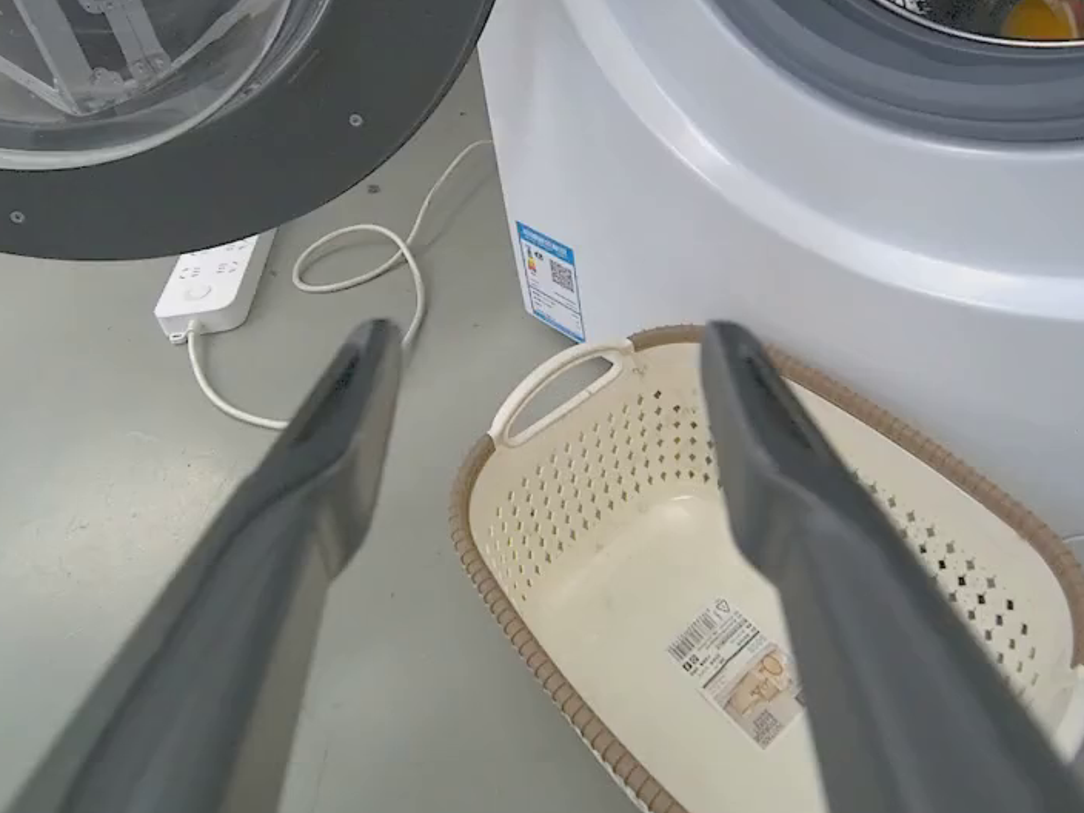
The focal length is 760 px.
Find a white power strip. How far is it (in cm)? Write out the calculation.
Location: (214, 277)
Edge pixels: (156, 307), (261, 276)
Apparent span = √((261 - 156)² + (307 - 276)²) = 109 px
Real span ≈ 11.5 cm
Depth = focal length · real span / apparent span = 760 · 11.5 / 109 = 80.2 cm
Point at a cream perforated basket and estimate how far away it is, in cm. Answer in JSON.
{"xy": [590, 531], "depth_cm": 55.4}
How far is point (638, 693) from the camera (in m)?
0.476
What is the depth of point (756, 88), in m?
0.415
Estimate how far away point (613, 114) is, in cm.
48.3
